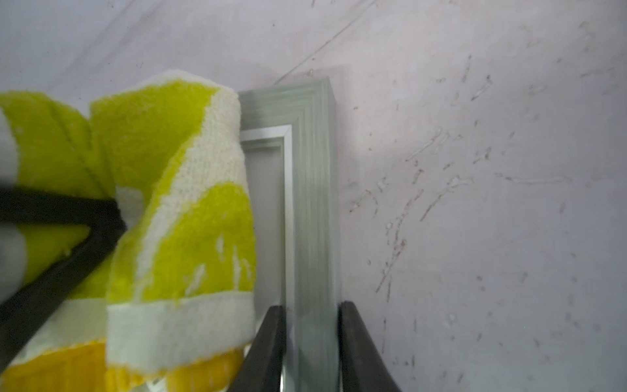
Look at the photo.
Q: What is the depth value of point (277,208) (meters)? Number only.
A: 0.102
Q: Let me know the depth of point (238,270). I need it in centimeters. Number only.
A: 8.0
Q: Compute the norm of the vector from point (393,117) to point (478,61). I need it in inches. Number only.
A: 1.6
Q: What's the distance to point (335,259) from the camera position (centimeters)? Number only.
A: 9.5
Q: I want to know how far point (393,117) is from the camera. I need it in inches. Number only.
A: 4.0
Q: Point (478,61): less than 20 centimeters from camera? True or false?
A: True
